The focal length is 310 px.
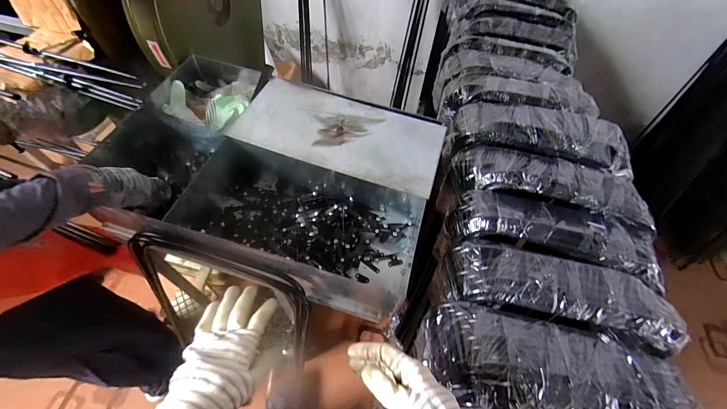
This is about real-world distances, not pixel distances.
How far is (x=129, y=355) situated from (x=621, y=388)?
1147 mm

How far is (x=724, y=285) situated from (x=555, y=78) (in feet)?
4.945

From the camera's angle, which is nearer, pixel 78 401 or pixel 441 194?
pixel 441 194

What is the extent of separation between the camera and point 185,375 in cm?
30.5

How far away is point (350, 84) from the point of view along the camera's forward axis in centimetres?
191.4

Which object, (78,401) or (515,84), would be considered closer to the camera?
(515,84)

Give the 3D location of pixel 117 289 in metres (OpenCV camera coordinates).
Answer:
(-1.026, 0.353, 1.315)

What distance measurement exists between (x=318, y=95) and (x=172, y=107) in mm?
309

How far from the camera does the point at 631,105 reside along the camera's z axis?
166.3 centimetres

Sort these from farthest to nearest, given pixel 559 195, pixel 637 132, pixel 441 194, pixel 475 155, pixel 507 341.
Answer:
pixel 637 132 → pixel 441 194 → pixel 475 155 → pixel 559 195 → pixel 507 341

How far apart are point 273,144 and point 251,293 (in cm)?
29.8

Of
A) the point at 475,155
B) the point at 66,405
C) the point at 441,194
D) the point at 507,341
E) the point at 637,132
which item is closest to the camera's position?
the point at 507,341

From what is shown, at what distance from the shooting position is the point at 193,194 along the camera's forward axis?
0.657 m

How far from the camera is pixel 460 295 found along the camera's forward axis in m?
0.528

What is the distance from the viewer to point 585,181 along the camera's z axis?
608 mm

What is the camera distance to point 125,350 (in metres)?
0.901

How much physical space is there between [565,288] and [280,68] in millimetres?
1805

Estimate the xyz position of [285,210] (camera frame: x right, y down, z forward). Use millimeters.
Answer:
(-159, 13, 647)

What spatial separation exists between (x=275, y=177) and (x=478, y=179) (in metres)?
0.432

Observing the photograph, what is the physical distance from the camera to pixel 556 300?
1.594ft

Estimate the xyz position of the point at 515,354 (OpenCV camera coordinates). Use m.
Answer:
(0.207, 0.203, 0.428)

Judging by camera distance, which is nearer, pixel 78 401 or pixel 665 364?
pixel 665 364

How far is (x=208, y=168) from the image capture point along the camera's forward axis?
2.285 feet
